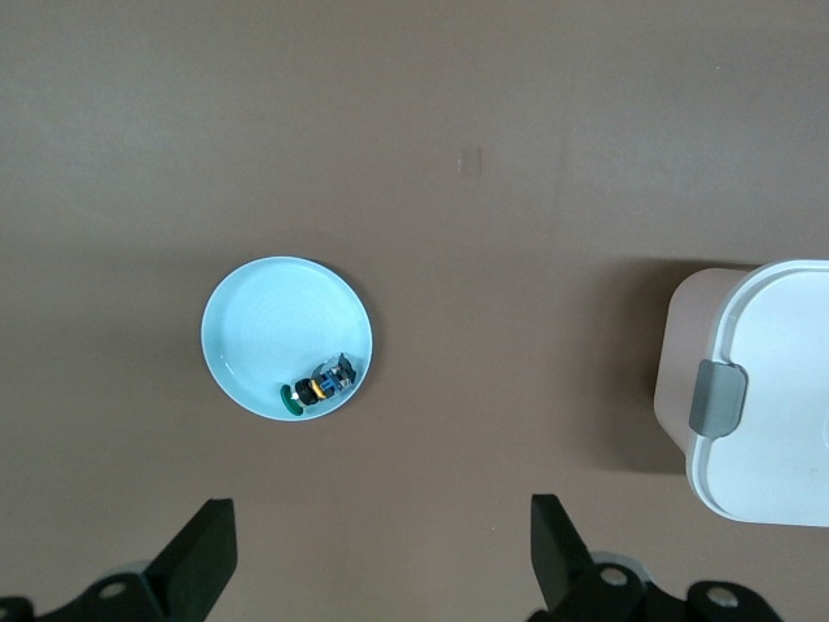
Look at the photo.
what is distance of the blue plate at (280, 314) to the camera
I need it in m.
0.552m
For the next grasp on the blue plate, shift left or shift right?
left
